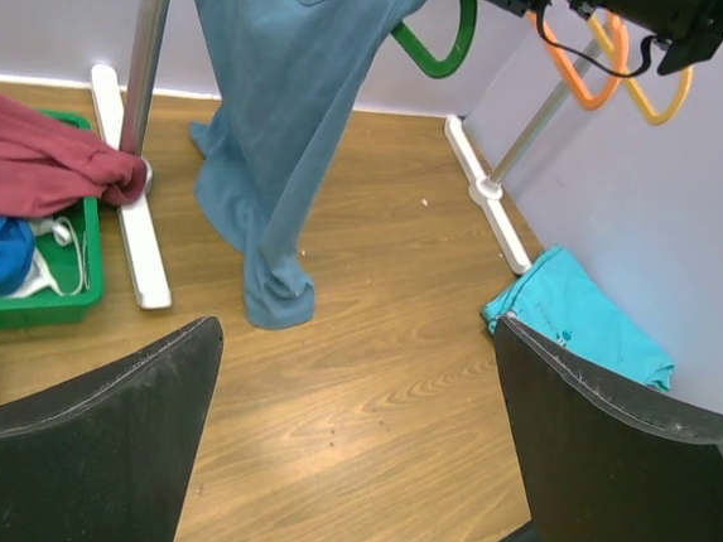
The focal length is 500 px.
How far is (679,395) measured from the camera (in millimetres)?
795

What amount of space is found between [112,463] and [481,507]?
0.556m

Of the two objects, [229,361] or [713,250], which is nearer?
[229,361]

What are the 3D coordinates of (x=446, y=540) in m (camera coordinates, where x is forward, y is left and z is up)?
(0.523, -0.090, -0.287)

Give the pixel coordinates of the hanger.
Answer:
(440, 49)

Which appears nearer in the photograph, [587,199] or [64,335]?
[64,335]

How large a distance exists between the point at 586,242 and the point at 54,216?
0.822 m

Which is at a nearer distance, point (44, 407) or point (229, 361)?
point (44, 407)

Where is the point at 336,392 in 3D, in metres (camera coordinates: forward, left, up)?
(0.568, 0.029, -0.139)

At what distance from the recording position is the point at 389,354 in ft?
2.059

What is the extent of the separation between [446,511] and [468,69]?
2.563 ft

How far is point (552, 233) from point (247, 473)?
71.7 cm

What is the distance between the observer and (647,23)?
0.250 metres

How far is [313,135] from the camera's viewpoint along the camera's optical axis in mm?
445

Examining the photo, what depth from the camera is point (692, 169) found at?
2.395ft

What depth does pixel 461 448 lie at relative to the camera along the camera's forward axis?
594 mm

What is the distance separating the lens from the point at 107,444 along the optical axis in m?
0.090

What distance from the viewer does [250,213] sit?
59.9 centimetres
